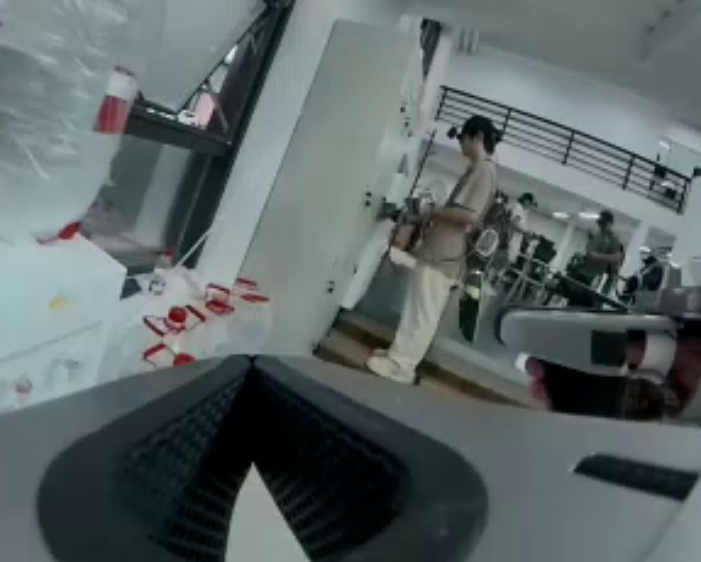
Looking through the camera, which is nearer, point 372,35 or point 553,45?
point 372,35

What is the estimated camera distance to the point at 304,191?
5.517ft

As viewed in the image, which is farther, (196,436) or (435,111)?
(435,111)

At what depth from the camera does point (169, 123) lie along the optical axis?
120.9 centimetres

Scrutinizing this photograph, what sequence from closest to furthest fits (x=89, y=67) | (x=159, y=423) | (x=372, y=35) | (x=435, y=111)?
(x=159, y=423) → (x=89, y=67) → (x=372, y=35) → (x=435, y=111)

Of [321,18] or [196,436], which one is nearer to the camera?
[196,436]

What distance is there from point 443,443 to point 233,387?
5.6 centimetres

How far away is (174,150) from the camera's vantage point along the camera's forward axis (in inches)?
62.26

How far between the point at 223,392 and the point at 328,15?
1955mm

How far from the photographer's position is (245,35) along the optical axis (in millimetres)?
1550

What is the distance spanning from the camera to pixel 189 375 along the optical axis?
98mm

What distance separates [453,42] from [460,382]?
4982 millimetres

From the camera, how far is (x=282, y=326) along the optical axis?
71.22 inches

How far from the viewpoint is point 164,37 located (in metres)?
1.12

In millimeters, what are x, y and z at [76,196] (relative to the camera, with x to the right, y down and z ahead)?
(-392, -104, 432)

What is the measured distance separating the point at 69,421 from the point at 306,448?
0.184ft

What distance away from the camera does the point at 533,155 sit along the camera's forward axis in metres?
5.61

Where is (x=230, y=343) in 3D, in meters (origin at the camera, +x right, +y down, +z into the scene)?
(-0.472, 0.266, 1.480)

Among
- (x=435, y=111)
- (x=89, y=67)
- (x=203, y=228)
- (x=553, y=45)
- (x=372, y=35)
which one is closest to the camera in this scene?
(x=89, y=67)

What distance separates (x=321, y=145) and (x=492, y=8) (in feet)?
7.49

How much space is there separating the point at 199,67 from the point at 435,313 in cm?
188.8

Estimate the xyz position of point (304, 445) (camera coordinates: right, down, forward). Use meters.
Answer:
(-0.010, 0.042, 0.096)

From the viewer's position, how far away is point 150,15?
378mm
